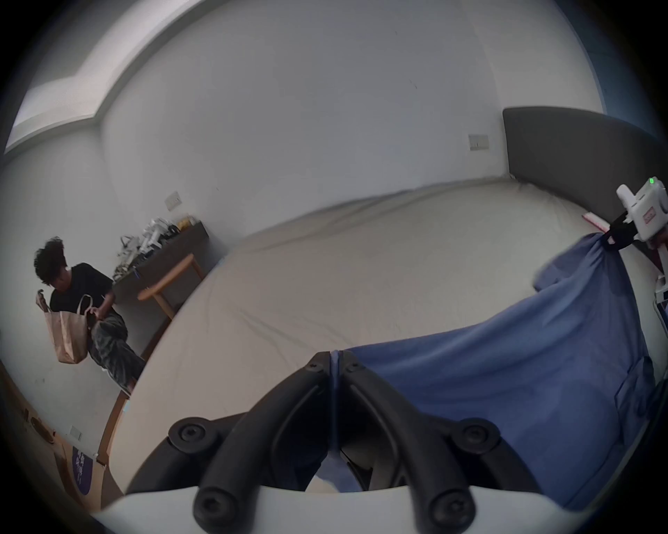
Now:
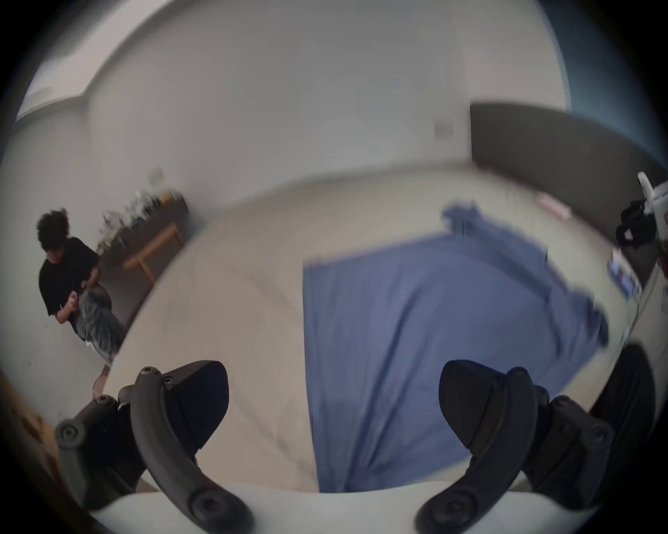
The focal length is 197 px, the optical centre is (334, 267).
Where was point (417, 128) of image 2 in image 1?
[451, 142]
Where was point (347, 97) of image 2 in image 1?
[373, 112]
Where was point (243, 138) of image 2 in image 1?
[262, 161]
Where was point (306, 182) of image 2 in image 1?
[333, 208]
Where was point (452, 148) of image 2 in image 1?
[487, 164]
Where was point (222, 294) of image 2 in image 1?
[232, 357]
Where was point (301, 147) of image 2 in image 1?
[326, 169]
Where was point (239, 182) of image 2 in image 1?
[260, 209]
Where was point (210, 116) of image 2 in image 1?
[226, 138]
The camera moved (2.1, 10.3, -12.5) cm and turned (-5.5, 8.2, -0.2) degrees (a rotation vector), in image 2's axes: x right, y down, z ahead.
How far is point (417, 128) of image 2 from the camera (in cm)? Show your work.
Same point in image 1: (451, 142)
Lens distortion: too large to triangulate
Depth by eye ≈ 104.8 cm
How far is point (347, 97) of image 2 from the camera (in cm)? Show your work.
Same point in image 1: (373, 112)
Lens distortion: too large to triangulate
Depth by eye ≈ 92.9 cm
